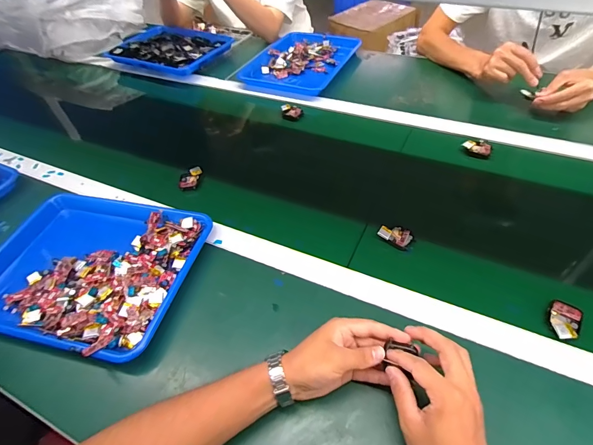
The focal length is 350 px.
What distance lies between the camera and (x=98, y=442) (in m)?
0.348

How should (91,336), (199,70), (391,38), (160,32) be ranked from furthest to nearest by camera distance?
(391,38) → (160,32) → (199,70) → (91,336)

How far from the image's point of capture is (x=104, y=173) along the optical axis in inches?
67.46

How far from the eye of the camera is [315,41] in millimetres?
1004

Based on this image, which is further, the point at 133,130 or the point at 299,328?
the point at 133,130

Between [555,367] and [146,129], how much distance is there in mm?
1925

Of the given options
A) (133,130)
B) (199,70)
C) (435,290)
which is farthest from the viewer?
(133,130)

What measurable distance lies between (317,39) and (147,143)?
3.970ft

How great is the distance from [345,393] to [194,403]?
0.555 ft

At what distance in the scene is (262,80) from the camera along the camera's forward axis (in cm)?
90.8

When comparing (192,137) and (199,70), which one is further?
(192,137)

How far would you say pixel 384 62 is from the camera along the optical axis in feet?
2.993

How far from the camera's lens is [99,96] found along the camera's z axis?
3.992ft

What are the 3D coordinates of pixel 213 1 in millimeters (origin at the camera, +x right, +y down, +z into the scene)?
(-258, -701, 1113)

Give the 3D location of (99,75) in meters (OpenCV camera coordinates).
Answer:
(-0.635, -0.479, 1.166)

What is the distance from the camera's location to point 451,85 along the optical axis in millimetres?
835

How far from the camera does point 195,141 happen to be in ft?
6.949

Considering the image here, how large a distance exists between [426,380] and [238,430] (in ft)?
0.666

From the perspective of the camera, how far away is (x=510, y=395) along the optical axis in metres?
0.389

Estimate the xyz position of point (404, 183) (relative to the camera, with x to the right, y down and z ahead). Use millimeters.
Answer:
(347, -126, 1087)

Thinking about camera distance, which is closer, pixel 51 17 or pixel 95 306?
pixel 95 306

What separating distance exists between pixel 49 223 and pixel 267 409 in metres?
0.517

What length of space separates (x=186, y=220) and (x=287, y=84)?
49.4 cm
